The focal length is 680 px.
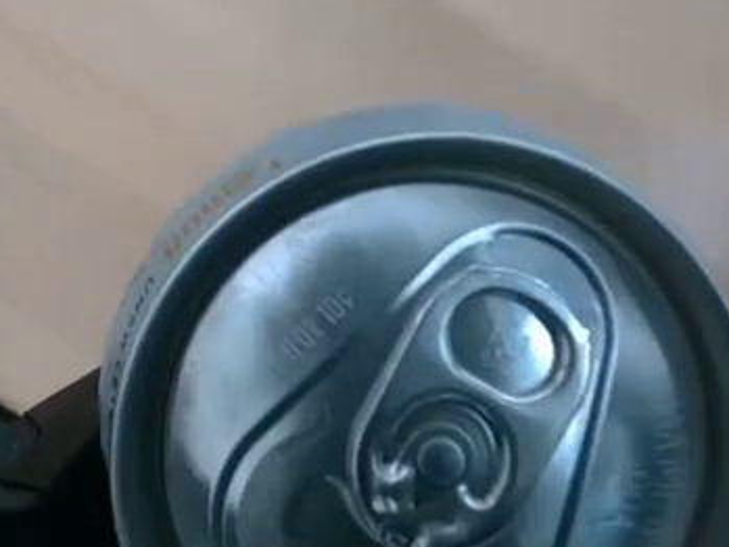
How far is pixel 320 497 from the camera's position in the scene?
0.063m

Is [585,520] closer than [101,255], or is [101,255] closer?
[585,520]

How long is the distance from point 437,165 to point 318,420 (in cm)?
2.6

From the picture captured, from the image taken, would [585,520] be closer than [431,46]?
Yes

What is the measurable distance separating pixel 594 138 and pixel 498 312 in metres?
0.151

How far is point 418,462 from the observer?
0.062 meters

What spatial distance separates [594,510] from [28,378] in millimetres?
171

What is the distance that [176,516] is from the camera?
0.204 feet

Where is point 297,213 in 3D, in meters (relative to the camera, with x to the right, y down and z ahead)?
(-0.006, -0.006, 0.062)

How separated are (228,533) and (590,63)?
0.175 metres

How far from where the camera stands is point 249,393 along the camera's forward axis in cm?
6.2

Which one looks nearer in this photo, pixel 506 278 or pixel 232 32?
pixel 506 278

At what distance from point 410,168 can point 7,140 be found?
163mm

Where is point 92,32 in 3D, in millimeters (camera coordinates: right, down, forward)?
(-77, -68, 183)

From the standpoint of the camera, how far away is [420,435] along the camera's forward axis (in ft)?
0.204

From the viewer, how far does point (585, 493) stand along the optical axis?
0.212 feet

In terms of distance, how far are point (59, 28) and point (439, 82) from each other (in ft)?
0.357

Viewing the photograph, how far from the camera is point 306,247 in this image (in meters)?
0.062

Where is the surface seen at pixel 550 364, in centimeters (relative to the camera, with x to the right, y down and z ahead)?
(1.7, 0.8, 6.3)

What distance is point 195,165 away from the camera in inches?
7.40

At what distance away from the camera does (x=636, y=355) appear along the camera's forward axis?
65mm
